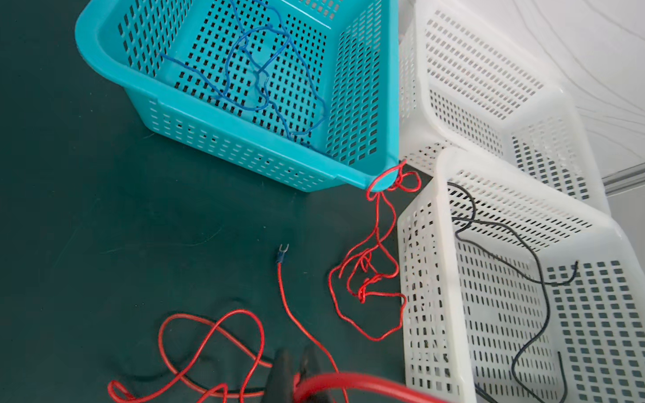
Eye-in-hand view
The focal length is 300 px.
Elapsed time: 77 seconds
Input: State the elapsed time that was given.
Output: 77 seconds
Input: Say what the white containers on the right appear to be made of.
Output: They appear to be made of plastic.
Input: distance from camera to the spot at 362,295 (mm)? Tell me briefly.
Output: Around 312 millimetres.
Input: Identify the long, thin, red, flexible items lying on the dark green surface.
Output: They are red cables or wires.
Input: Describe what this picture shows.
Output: A teal basket with a blue wire in it and white baskets, one holding black wires, sit around a dark green surface where red wires lie loose.
